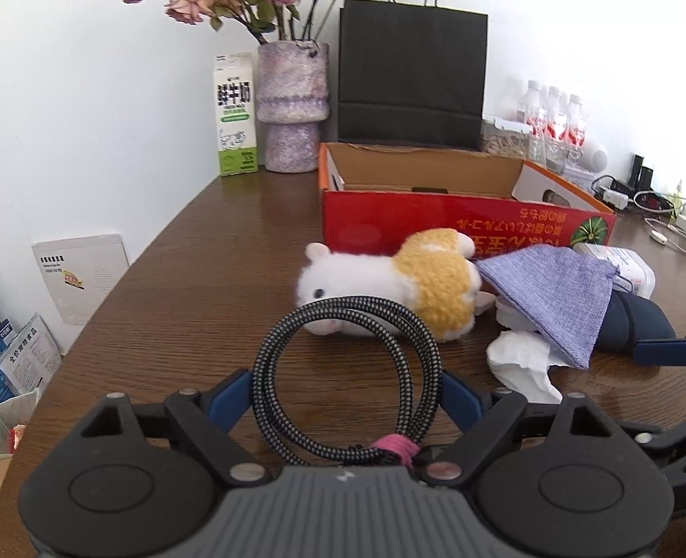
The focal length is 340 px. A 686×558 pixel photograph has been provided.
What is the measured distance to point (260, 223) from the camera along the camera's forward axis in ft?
1.273

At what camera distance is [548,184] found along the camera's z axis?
16.20 inches

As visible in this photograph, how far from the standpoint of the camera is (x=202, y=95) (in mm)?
583

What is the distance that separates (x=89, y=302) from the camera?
2.802ft

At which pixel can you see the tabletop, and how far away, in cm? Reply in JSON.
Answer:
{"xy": [193, 278], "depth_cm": 28.8}

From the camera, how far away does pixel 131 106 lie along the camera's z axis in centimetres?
57.5

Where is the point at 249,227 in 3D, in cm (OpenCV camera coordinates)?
(-11.0, -6.1, 38.1)

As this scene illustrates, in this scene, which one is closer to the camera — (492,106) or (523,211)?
(523,211)

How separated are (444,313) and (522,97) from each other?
65.6cm

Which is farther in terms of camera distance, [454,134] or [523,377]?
[454,134]

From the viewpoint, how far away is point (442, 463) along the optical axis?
0.198 ft

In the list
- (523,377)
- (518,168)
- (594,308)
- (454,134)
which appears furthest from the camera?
(454,134)

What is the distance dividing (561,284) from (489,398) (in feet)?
0.538

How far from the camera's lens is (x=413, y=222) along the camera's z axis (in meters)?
0.280

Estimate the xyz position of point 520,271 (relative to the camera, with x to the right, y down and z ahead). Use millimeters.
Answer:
(124, -6, 212)

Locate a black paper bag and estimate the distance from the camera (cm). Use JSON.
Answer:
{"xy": [413, 75], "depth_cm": 48.7}

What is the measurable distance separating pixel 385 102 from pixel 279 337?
507 millimetres

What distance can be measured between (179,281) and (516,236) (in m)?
0.319

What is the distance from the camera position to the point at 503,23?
1.622ft
